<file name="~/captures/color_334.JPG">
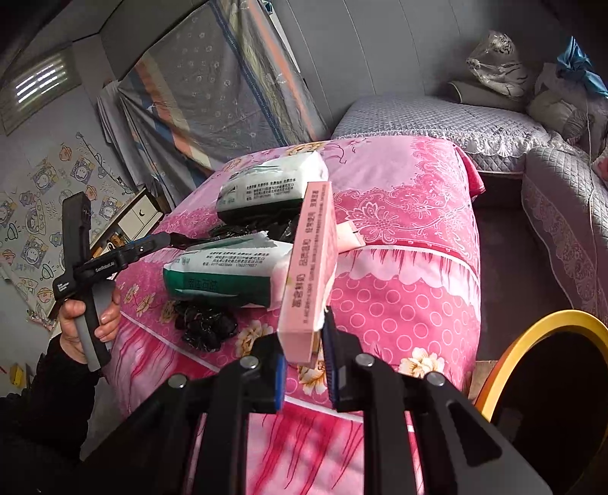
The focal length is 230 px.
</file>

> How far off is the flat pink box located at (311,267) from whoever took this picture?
~3.9 in.
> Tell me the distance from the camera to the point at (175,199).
~83.2 in.
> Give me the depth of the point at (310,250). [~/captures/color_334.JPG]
~4.2 in.
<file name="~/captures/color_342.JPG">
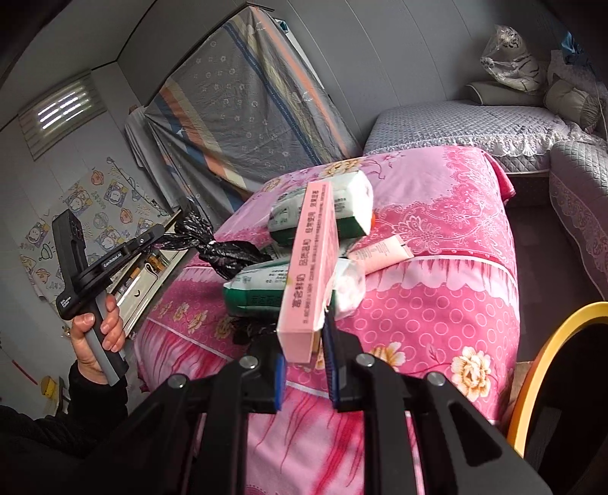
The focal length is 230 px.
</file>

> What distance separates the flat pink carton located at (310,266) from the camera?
~3.9 in.
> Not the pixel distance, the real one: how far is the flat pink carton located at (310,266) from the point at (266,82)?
~62.6 in.
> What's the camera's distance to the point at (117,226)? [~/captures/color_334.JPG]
~73.6 in.
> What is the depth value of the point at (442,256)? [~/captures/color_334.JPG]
~9.0 in.
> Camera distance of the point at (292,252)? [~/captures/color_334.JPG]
~4.2 in.
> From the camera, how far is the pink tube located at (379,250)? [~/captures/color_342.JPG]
~11.5 in.
